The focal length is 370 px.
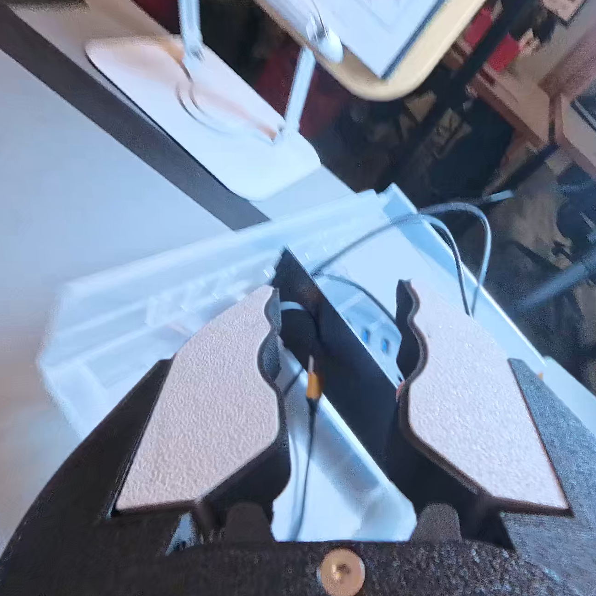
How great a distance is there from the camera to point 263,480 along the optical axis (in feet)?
0.231

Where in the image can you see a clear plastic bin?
[130,310]

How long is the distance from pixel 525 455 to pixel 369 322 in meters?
0.246

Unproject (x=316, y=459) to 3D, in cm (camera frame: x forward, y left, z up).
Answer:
(27.9, -1.7, -12.5)

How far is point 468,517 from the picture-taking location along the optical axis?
60mm

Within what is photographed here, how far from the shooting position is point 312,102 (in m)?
1.683

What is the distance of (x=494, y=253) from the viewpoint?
2.133m

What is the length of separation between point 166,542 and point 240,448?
0.72 inches

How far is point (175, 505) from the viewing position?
0.063 meters

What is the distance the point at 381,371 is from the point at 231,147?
31.1 centimetres

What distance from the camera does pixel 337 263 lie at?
31.7cm

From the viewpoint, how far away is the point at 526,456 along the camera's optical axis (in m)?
0.063

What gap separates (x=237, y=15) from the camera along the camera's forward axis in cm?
226.0

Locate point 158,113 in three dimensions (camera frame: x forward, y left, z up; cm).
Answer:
(40.9, 13.7, 18.6)
